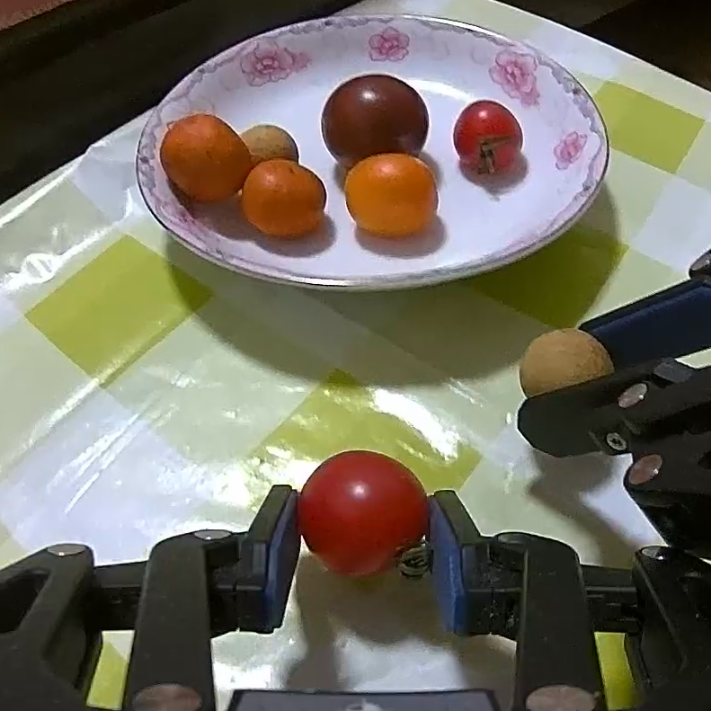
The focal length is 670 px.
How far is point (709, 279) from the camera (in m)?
0.147
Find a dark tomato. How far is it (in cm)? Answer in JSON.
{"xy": [376, 118], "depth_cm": 24.1}
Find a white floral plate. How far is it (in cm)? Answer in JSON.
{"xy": [573, 192], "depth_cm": 22.7}
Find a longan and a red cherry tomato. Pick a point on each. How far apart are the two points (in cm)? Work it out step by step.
Longan: at (564, 360), depth ≈ 16.6 cm
Red cherry tomato: at (362, 513), depth ≈ 13.6 cm
Gap in the image plane ≈ 6.0 cm
Depth gap = 16.6 - 13.6 = 3.0 cm
Distance = sqrt(gap in the image plane^2 + depth gap^2) = sqrt(6.0^2 + 3.0^2) = 6.7 cm
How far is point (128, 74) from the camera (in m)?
0.293
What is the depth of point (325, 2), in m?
0.353
